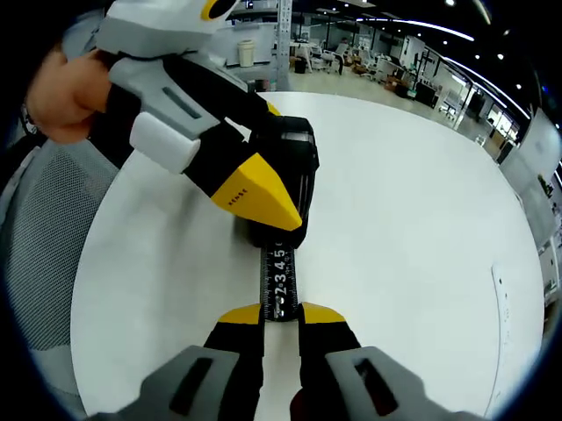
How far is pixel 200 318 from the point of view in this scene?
4.63 inches

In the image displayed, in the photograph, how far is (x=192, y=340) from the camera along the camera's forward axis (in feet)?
0.349

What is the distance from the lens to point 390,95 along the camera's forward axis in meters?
2.788

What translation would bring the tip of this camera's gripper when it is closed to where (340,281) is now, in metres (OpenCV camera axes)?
(0.041, -0.008, 0.014)

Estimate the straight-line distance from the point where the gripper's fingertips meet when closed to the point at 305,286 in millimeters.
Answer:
18

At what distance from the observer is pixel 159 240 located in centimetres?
15.3

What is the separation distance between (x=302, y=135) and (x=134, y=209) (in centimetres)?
20.9

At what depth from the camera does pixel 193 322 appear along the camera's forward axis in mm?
115

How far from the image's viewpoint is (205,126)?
0.230 feet

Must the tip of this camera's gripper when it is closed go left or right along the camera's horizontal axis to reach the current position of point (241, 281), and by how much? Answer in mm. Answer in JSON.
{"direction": "left", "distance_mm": 38}

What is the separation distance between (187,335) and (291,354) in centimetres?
8.2

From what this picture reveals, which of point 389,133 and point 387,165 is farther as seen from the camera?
point 389,133

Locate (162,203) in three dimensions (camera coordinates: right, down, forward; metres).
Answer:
(-0.140, -0.015, 0.178)

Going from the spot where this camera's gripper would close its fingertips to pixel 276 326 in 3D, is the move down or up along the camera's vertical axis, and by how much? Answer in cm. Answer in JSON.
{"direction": "down", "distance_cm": 2.0}

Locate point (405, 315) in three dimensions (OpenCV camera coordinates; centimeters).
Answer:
(10.5, 8.7, 12.0)

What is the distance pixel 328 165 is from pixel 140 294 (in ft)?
0.814

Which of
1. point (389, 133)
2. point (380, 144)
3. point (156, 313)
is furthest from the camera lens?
point (389, 133)

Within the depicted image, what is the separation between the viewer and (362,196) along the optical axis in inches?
7.54

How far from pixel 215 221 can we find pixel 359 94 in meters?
3.356

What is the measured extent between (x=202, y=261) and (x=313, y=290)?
9.5 centimetres

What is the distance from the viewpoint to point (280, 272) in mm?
121

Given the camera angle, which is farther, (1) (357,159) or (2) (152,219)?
(1) (357,159)

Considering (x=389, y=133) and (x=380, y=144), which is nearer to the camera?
(x=380, y=144)

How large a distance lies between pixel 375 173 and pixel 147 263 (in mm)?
279

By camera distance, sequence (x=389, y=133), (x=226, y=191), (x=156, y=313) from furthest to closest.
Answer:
(x=389, y=133)
(x=156, y=313)
(x=226, y=191)

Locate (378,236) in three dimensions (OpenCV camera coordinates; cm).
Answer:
(9.1, 2.0, 16.4)

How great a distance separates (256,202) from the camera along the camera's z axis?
9.0 cm
